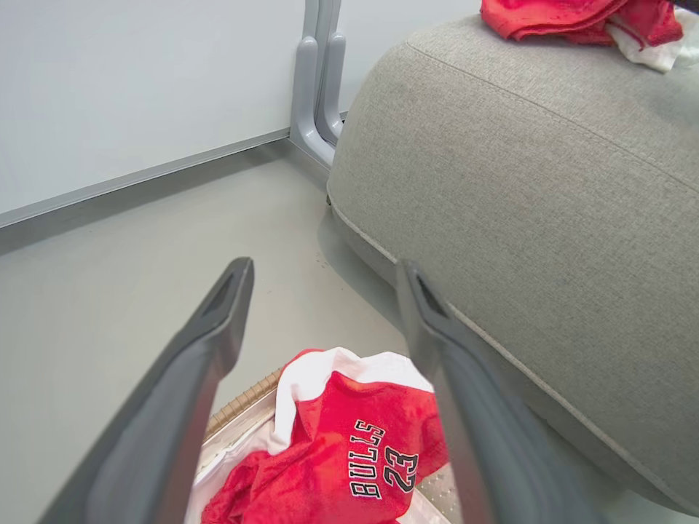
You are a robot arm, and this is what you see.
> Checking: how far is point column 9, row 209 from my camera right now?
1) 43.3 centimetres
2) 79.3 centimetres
1
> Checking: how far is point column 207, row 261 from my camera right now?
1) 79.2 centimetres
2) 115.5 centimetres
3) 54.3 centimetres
3
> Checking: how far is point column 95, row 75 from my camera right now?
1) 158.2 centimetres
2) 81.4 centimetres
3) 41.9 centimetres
3
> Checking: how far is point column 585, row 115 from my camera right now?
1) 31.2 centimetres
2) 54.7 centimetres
1
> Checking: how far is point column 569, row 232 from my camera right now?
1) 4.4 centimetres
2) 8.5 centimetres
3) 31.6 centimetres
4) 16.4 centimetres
3
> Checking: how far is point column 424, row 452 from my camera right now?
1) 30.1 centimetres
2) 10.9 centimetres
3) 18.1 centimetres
1
